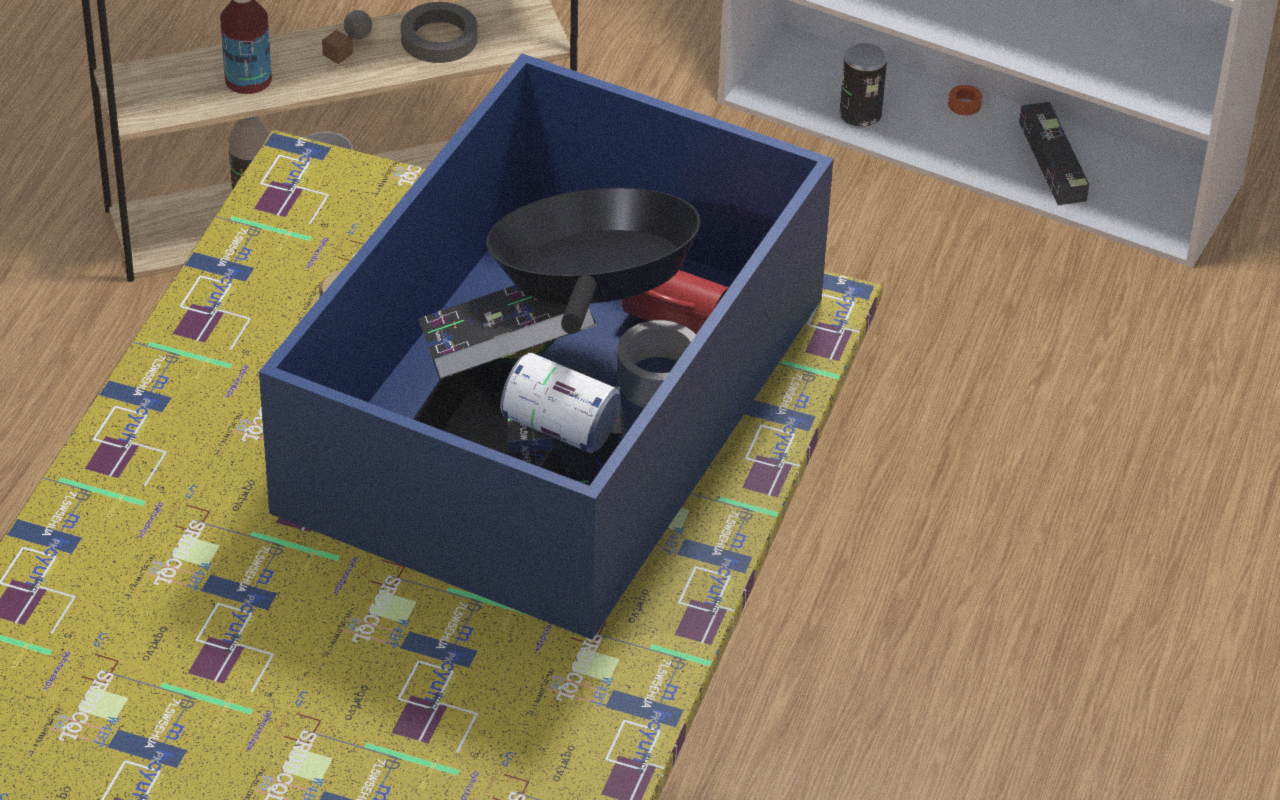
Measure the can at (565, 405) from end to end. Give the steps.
True span ≈ 12.2 cm
Edge pixels: (507, 380), (613, 425)
Span in the image = √((613 − 507)² + (425 − 380)²) = 115 px
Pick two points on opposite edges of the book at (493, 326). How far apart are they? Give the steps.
True span ≈ 15.3 cm
Edge pixels: (429, 348), (561, 303)
Span in the image = √((561 − 429)² + (348 − 303)²) = 139 px
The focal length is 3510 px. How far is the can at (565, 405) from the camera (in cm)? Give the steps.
Depth = focal length × true span ÷ span in the image = 3510 × 12.2 ÷ 115 = 372.4 cm
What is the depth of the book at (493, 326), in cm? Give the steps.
Depth = focal length × true span ÷ span in the image = 3510 × 15.3 ÷ 139 = 386.4 cm
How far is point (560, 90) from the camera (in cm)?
409.6
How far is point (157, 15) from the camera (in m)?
5.629
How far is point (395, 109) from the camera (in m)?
5.479
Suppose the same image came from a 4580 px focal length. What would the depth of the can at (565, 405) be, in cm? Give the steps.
Depth = focal length × true span ÷ span in the image = 4580 × 12.2 ÷ 115 = 485.9 cm
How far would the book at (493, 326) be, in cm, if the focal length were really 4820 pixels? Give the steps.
Depth = focal length × true span ÷ span in the image = 4820 × 15.3 ÷ 139 = 530.5 cm
